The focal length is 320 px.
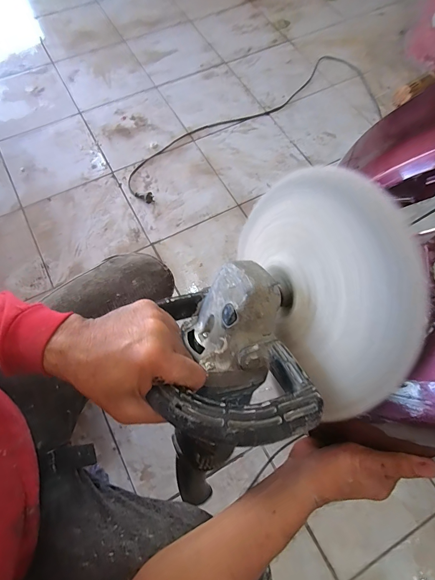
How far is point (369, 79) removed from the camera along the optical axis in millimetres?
1252

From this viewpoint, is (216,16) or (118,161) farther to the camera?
(216,16)

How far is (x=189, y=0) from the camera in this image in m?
1.322

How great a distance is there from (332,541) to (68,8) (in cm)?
196.3

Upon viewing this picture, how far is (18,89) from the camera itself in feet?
3.525

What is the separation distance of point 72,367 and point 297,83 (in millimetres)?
1308

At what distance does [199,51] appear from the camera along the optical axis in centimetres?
121.3

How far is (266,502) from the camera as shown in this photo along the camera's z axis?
33.9 cm

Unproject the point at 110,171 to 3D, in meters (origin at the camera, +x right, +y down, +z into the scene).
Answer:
(-0.348, -0.382, 0.991)

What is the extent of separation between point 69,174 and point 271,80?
0.817m

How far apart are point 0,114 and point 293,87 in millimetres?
1042

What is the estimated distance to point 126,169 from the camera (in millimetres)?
996

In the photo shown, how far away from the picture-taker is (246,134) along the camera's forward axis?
109.2cm

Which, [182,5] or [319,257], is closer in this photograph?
[319,257]

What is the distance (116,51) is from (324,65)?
0.802 meters

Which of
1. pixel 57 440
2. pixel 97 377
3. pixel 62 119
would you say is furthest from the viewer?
pixel 62 119

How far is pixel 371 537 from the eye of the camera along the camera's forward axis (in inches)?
27.63

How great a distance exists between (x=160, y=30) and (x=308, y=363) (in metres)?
1.493

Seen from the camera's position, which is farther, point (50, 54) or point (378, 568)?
point (50, 54)

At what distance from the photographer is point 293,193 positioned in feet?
1.124

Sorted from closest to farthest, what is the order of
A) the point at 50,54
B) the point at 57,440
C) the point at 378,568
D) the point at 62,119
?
the point at 57,440
the point at 378,568
the point at 62,119
the point at 50,54

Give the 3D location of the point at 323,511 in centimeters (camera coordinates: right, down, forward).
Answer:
(22.6, 48.1, 70.9)

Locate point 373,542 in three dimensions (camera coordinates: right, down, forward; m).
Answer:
(0.325, 0.532, 0.698)
